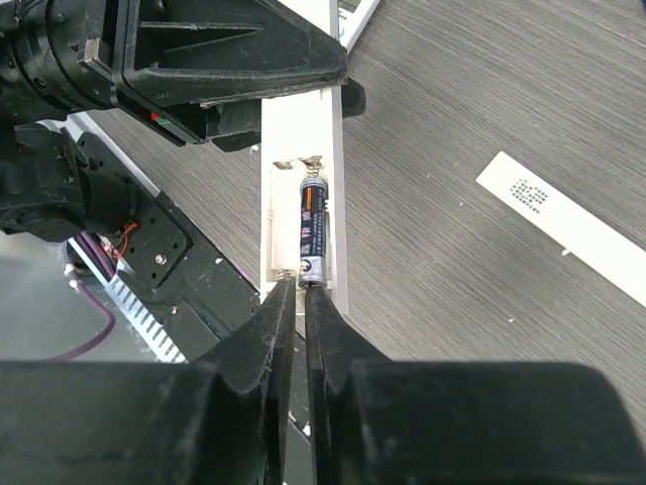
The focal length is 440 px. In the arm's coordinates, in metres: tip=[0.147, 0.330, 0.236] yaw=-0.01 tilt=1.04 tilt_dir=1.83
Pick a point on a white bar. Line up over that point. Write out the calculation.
White bar: at (633, 270)
Spot straight below the gripper: (416, 290)
Gap right in the picture: about 0.147 m
Gap up in the picture: about 0.014 m
Picture right, in the arm's axes = (cos(yaw), sin(yaw)) = (cos(-0.01), sin(-0.01)) = (1.000, -0.010)
Picture up, in the arm's axes = (-sin(yaw), cos(yaw)) = (0.010, 1.000)
Move = gap right * picture right + gap up * picture up = 0.147 * (1.000, -0.010) + 0.014 * (0.010, 1.000) = (0.147, 0.013) m
Target = tip + move = (0.147, 0.330) + (0.147, 0.013) = (0.294, 0.343) m
Distance to move = sqrt(0.147^2 + 0.013^2) = 0.148 m
Lined up to begin with (within 0.02 m)? 0.148 >= 0.02, so no
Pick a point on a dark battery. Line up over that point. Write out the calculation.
Dark battery: at (315, 187)
Spot straight below the gripper: (416, 290)
Gap right in the picture: about 0.004 m
Gap up in the picture: about 0.037 m
Picture right, in the arm's axes = (cos(yaw), sin(yaw)) = (cos(-0.01), sin(-0.01)) = (1.000, -0.010)
Picture up, in the arm's axes = (-sin(yaw), cos(yaw)) = (0.010, 1.000)
Move = gap right * picture right + gap up * picture up = 0.004 * (1.000, -0.010) + 0.037 * (0.010, 1.000) = (0.004, 0.037) m
Target = tip + move = (0.147, 0.330) + (0.004, 0.037) = (0.151, 0.367) m
Distance to move = sqrt(0.004^2 + 0.037^2) = 0.037 m
Lined up to begin with (within 0.02 m)? 0.037 >= 0.02, so no
